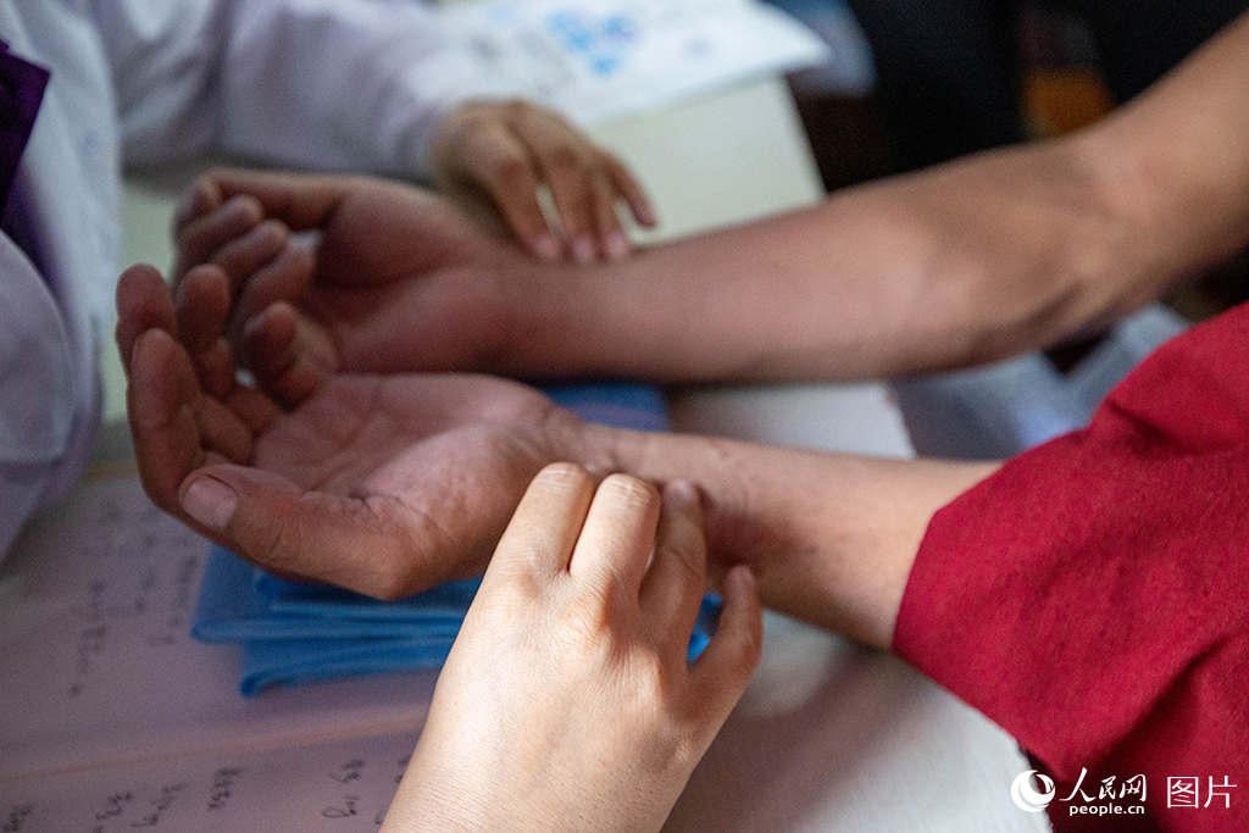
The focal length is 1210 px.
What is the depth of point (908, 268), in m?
0.59
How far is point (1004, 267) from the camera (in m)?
0.59
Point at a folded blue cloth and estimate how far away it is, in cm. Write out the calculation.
Position in the image: (364, 621)
Opposite edges: (203, 639), (664, 426)
Apparent size = √((664 - 203)² + (639 - 426)²) = 508 px
True size ≈ 19.0 cm
Distance from the camera = focal length × true size / apparent size = 1210 × 19.0 / 508 = 45.3 cm
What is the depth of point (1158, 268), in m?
0.60
